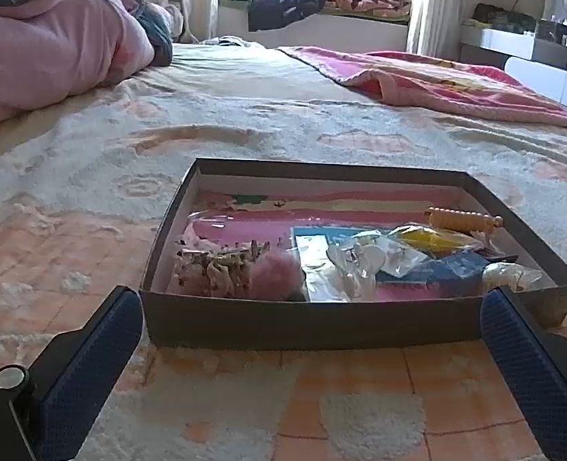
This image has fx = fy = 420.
> camera to point (129, 219) distance pls
(in millimeters) Use a full sentence.
The distance between the lens and point (129, 219) is 384 mm.
> How far away from the viewer does point (229, 74) sit in millimeters? Use a full sentence.
Point (229, 74) sits 1087 mm from the camera.
> which of point (412, 107) and point (393, 274) does the camera see from farther away
Use a full sentence.
Checking point (412, 107) against point (393, 274), the farther from the camera turns out to be point (412, 107).
> Measure how far point (412, 107) and point (229, 74) are from each other. (in millimeters) Use a full sentence.
Measured in 3D, the distance from point (412, 107) to point (229, 74) is 531 mm.
